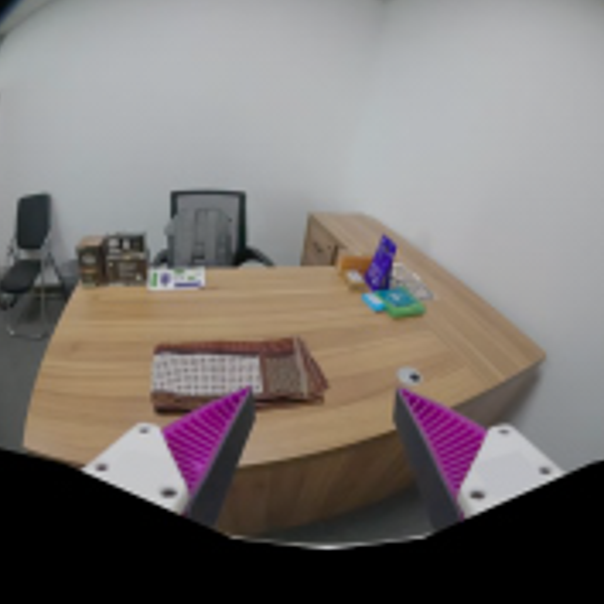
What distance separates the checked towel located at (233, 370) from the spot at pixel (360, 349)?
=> About 33.5 centimetres
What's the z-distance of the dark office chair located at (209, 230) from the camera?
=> About 134.7 centimetres
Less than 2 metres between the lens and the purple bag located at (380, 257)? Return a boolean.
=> True
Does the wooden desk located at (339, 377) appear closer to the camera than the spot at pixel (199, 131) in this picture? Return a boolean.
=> True
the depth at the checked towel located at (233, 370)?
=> About 62.5 centimetres
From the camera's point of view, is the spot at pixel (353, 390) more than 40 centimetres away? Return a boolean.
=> True
